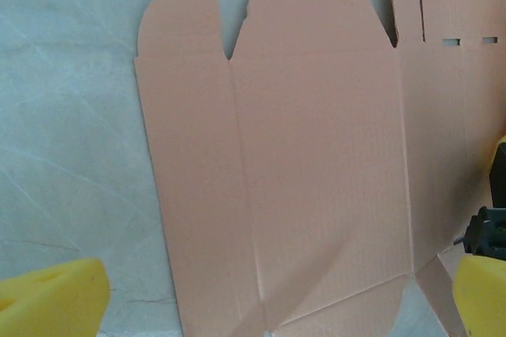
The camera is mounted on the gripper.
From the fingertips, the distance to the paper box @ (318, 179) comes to 4.2 in.
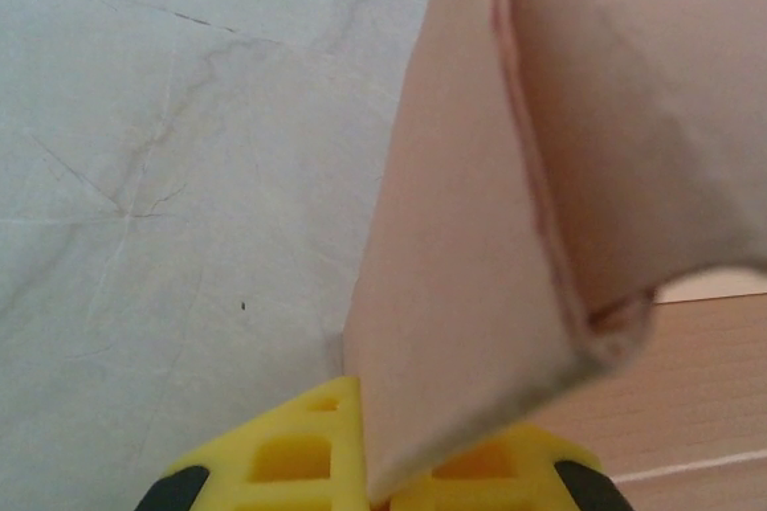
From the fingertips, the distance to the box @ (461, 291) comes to 1.8 in.
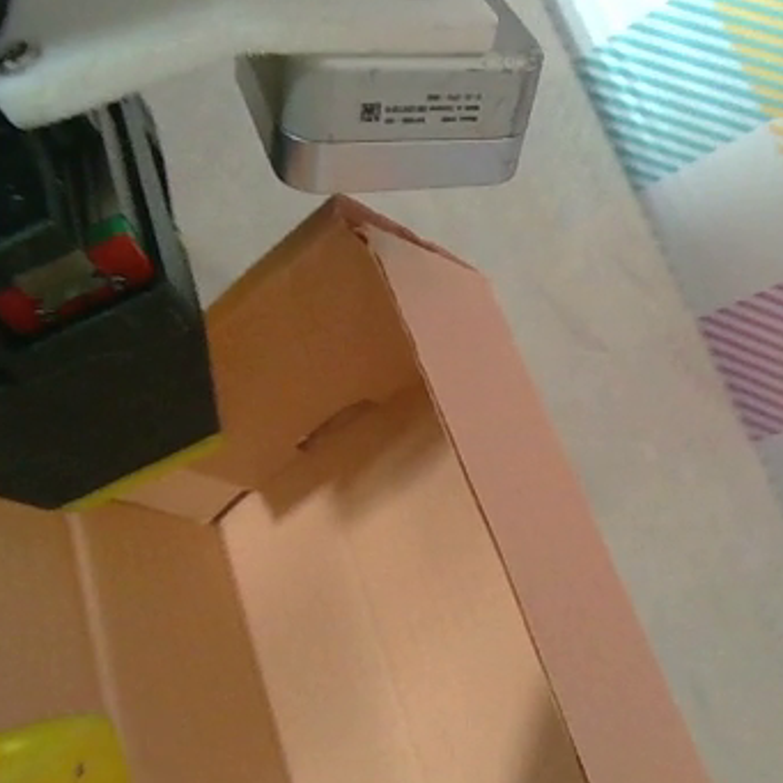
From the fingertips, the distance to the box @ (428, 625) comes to 3.9 in.
